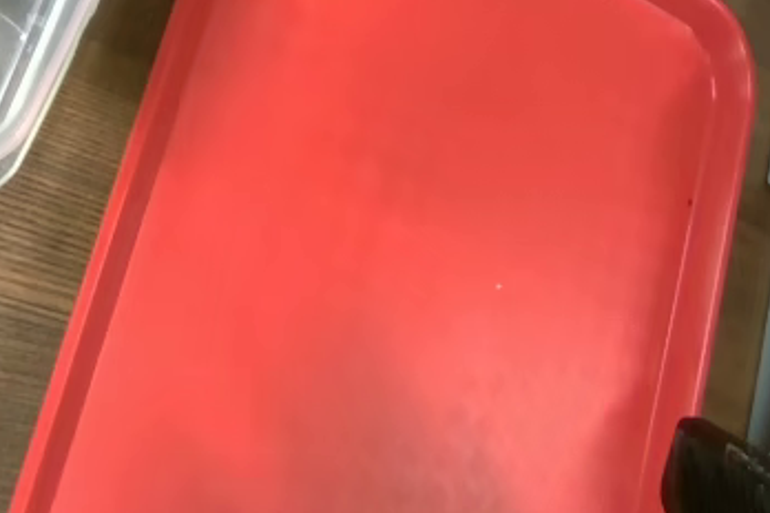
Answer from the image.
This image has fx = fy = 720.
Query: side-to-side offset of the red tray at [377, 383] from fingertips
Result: right: 2.3 centimetres
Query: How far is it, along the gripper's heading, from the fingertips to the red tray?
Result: 16.3 centimetres
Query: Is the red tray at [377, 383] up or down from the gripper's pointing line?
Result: down
